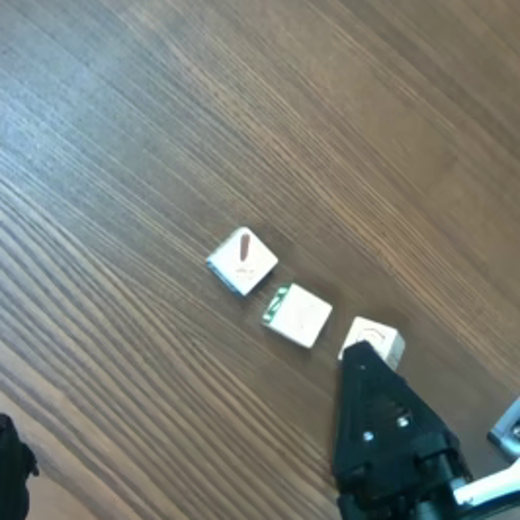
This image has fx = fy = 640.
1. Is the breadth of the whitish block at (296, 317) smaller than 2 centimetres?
no
